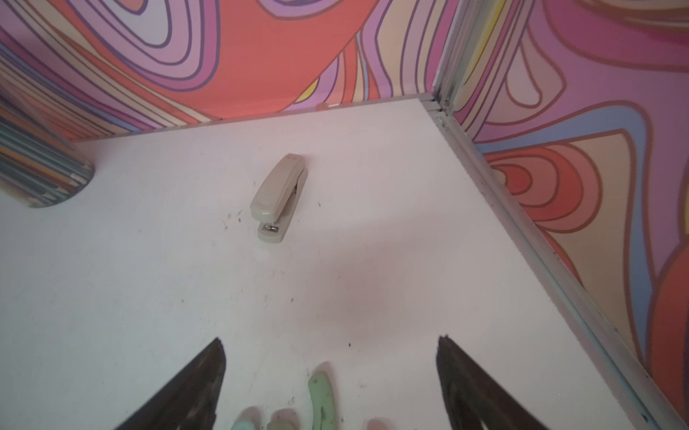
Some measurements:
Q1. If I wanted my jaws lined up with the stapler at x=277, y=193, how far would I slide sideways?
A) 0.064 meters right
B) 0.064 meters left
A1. B

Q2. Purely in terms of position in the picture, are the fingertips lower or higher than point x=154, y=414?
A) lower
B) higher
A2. B

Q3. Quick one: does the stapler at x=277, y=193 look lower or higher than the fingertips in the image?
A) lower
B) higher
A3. B

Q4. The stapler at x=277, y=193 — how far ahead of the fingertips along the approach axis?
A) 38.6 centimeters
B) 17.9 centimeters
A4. B

